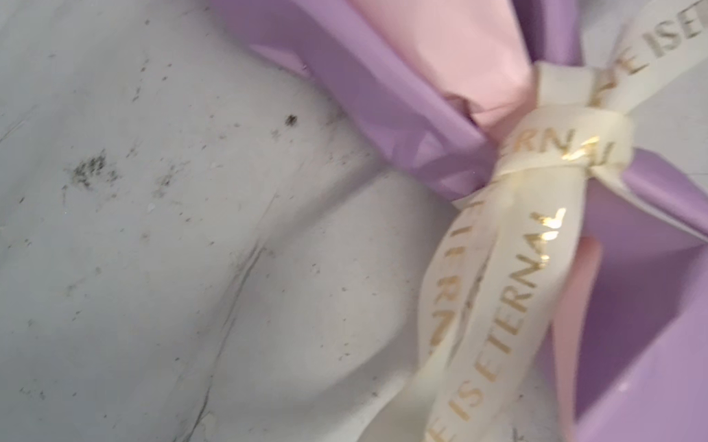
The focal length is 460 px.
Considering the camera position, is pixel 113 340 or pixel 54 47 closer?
pixel 113 340

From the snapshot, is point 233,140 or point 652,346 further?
point 233,140

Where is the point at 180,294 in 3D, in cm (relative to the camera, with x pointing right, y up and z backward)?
(-7.8, -3.1, -22.1)

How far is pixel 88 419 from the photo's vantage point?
0.210m

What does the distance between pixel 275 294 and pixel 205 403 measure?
5.2 centimetres

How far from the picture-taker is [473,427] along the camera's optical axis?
0.130 meters

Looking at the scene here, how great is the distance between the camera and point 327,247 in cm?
22.2

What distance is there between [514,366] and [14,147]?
0.249m

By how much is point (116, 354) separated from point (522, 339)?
6.92 inches

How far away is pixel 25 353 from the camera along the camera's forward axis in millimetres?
218

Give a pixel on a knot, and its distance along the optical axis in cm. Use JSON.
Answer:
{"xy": [564, 144], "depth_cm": 13.8}

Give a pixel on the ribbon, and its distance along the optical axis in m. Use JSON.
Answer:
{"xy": [499, 321], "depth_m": 0.131}

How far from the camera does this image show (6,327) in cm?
22.1

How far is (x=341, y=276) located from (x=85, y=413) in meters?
0.121

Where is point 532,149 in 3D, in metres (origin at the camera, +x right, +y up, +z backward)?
(0.056, 0.021, -0.141)

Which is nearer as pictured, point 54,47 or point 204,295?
point 204,295

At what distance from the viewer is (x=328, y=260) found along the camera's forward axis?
0.220 m

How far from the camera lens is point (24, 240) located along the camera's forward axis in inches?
9.08

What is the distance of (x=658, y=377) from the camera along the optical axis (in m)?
0.127
